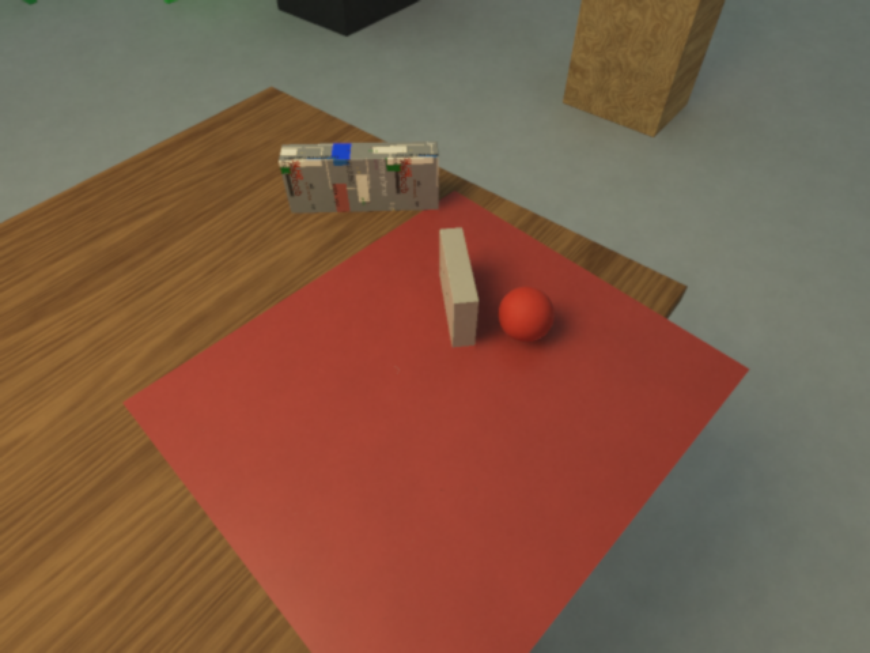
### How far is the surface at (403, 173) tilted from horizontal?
90°

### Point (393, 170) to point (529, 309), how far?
25.7 centimeters

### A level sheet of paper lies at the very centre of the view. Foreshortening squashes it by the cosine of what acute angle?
39°

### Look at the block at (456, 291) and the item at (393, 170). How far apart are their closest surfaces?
11.7 centimeters

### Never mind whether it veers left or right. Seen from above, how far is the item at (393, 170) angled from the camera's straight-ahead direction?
88°

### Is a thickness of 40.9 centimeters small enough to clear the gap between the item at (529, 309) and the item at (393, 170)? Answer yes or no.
no

